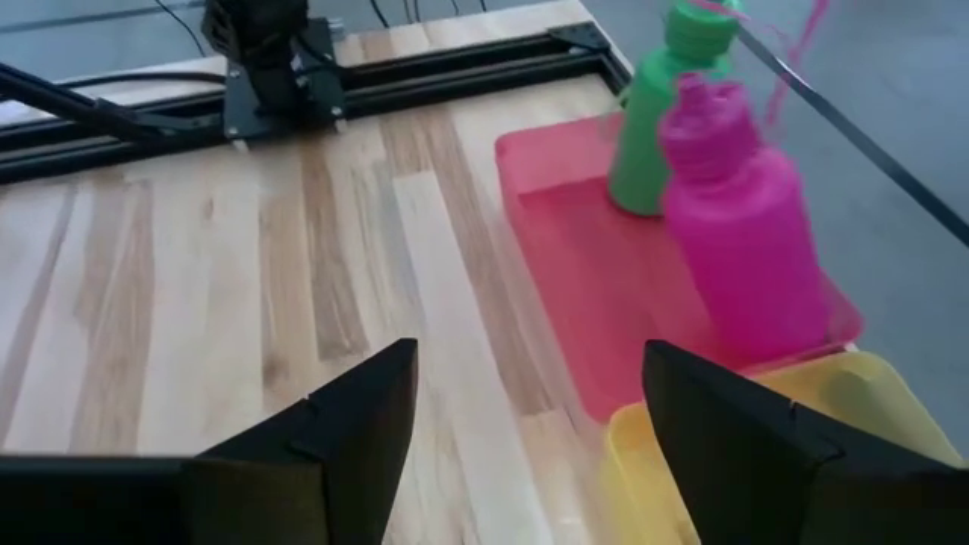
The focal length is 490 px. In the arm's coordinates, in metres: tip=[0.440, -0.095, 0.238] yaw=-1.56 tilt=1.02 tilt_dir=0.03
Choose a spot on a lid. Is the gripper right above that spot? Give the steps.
Lid: pixel (707, 129)
Where the gripper would land: below the picture
Offset right in the picture: about 0.109 m
Offset up in the picture: about 0.177 m
Picture right, in the arm's axes = (cos(yaw), sin(yaw)) = (cos(-1.56), sin(-1.56)) = (0.011, -1.000)
Picture up, in the arm's axes = (-sin(yaw), cos(yaw)) = (1.000, 0.011)
Move = offset right * picture right + offset up * picture up = 0.109 * (0.011, -1.000) + 0.177 * (1.000, 0.011) = (0.178, -0.107) m
New position = tip + move = (0.440, -0.095) + (0.178, -0.107) = (0.618, -0.202) m
Length of the move = sqrt(0.178^2 + (-0.107)^2) = 0.208 m
Lined up (within 0.02 m)? 0.208 >= 0.02, so no
